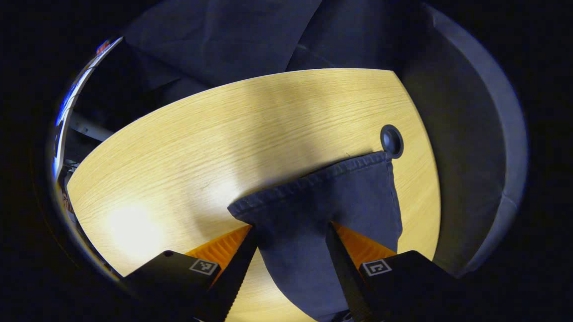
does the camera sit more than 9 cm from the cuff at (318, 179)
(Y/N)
Y
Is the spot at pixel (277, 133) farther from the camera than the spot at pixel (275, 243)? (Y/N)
Y
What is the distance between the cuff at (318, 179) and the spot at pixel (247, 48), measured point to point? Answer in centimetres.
They're about 45.7 cm apart.
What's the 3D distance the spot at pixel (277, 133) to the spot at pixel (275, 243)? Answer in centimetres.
That's roughly 13.8 cm.
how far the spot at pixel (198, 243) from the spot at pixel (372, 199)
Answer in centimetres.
I get 22.8 cm.
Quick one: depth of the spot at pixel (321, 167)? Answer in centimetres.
Somewhere near 18.7 cm.
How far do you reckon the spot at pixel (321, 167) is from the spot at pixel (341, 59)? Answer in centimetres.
The distance is about 37.9 cm.
